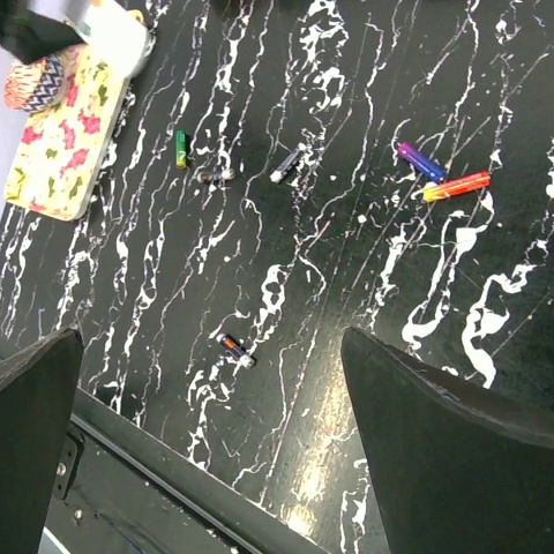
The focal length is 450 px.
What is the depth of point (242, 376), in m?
0.412
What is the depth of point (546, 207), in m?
0.298
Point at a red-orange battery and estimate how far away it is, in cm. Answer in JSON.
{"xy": [455, 186], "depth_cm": 32.6}
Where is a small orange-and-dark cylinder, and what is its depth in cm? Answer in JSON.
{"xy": [233, 347], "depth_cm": 41.4}
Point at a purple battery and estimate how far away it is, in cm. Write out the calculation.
Position in the image: (420, 162)
Opposite edges: (398, 146), (444, 180)
Apparent size = √((444 − 398)² + (180 − 146)²) = 57 px
Real size ≈ 4.5 cm
Depth = focal length × real size / apparent size = 450 × 4.5 / 57 = 35.5 cm
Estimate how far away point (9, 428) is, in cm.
9.7
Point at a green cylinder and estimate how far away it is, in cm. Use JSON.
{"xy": [180, 147], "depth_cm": 50.6}
